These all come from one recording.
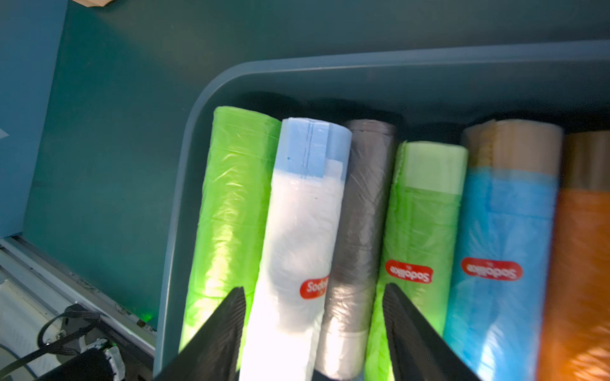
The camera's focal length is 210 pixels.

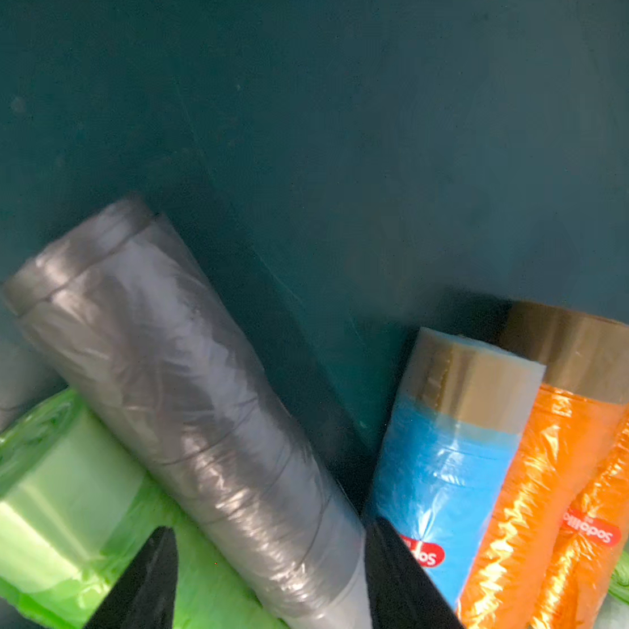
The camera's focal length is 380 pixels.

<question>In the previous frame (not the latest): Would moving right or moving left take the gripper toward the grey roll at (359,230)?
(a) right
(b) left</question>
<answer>a</answer>
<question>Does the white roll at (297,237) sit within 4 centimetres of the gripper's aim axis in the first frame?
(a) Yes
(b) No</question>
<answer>a</answer>
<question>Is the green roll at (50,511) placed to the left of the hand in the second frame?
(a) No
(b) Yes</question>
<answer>b</answer>
